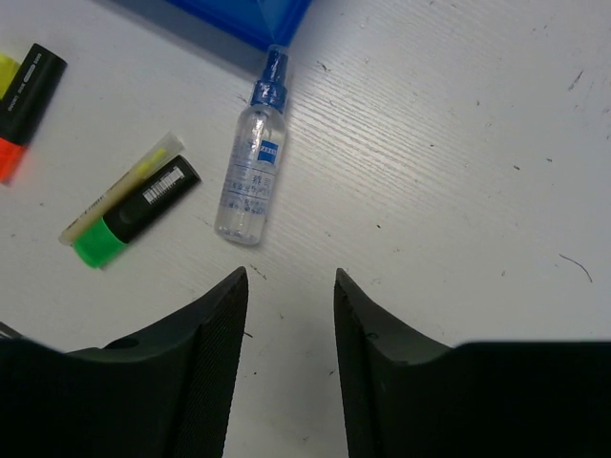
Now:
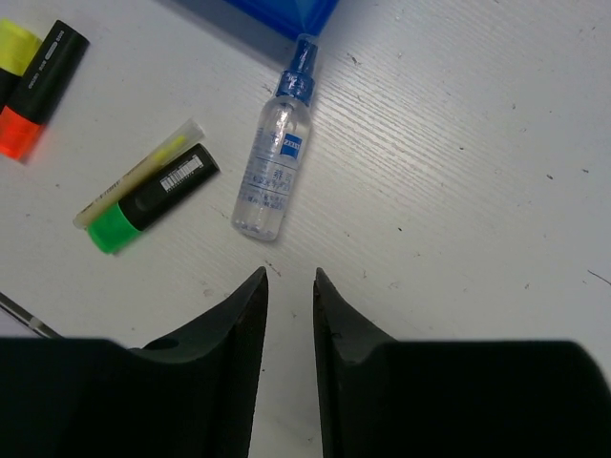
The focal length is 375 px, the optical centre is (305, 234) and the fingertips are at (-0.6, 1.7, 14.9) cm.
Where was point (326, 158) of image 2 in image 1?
[303, 162]
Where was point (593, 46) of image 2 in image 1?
[547, 43]
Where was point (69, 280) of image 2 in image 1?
[57, 296]
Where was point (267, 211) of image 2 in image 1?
[249, 216]
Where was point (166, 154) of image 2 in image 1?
[148, 167]
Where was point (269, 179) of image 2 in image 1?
[249, 185]
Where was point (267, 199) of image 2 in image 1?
[248, 205]
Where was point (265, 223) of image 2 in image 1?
[248, 228]
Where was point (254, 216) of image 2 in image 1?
[236, 221]
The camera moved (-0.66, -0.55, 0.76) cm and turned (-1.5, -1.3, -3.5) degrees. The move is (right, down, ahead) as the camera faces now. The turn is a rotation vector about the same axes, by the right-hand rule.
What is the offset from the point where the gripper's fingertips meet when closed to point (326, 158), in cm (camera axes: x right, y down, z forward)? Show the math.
Same point in image 1: (303, 162)
Lens distortion: small
Corrected for the turn = (303, 162) rotated by (1.5, 1.3, 3.5) degrees = (316, 152)
Parallax in x = 316 - 326 = -10 px
Pixels from centre = 316 - 305 = 11 px
Depth = (focal length × move right - pixels from centre × move ahead) / parallax = (375 × (-0.66) - 11 × 0.76) / (-10) = (-247.5 - 8.36) / (-10) = -255.86 / (-10) = 25.6 cm
Right of the camera = (x - centre x) × depth / focal length = (326 - 305) × 25.6 / 375 = 1.4 cm
Down from the camera = (y - centre y) × depth / focal length = (158 - 234) × 25.6 / 375 = -5.2 cm
Offset = (right, down, depth) - fingertips = (1.4, -5.2, 25.6) - (-0.6, 1.7, 14.9) = (2.0, -6.9, 10.7) cm
Between the fingers? no
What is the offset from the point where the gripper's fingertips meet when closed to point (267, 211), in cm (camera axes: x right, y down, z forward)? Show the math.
Same point in image 1: (249, 216)
Lens distortion: small
Corrected for the turn = (249, 216) rotated by (1.5, 1.3, 3.5) degrees = (259, 203)
Parallax in x = 259 - 267 = -8 px, too small to triangulate
Estimated depth ≈ 23.9 cm
Right of the camera = (x - centre x) × depth / focal length = (267 - 305) × 23.9 / 375 = -2.4 cm
Down from the camera = (y - centre y) × depth / focal length = (211 - 234) × 23.9 / 375 = -1.5 cm
Offset = (right, down, depth) - fingertips = (-2.4, -1.5, 23.9) - (-0.6, 1.7, 14.9) = (-1.8, -3.2, 9.0) cm
Between the fingers? no
